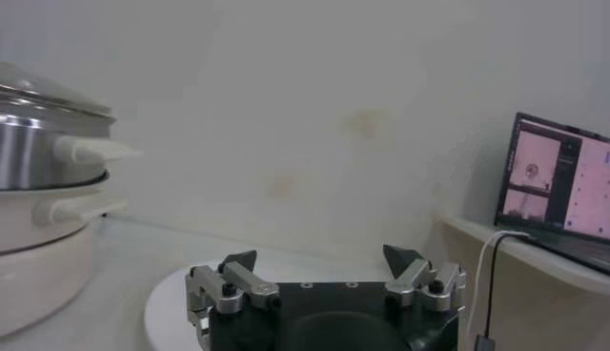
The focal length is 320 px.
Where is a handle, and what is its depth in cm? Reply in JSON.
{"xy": [77, 150], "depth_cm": 28.1}
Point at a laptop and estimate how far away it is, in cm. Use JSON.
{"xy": [554, 204], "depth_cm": 71.8}
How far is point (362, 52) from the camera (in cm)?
72.1
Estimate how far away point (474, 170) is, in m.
0.781
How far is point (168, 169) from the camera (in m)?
0.684
